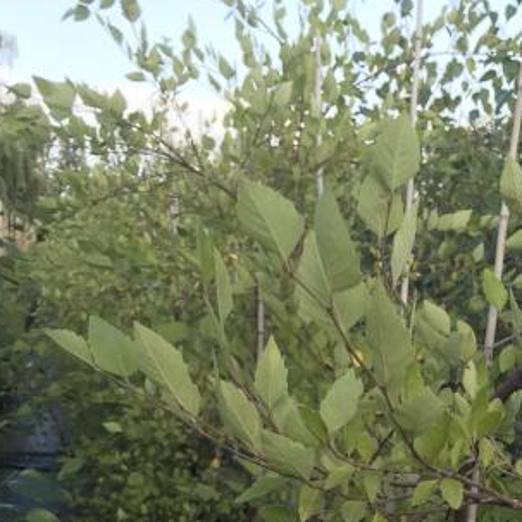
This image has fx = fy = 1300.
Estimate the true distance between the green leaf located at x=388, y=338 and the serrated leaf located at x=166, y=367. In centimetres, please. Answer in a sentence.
The segment joining the green leaf located at x=388, y=338 and the serrated leaf located at x=166, y=367 has a length of 15.3 centimetres.
